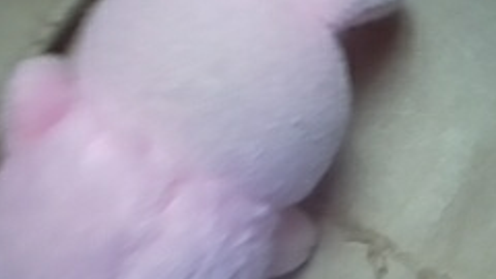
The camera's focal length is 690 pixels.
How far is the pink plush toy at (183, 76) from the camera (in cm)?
9.3
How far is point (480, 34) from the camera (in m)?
0.122
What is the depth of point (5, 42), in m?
0.124
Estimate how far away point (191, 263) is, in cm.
8.8
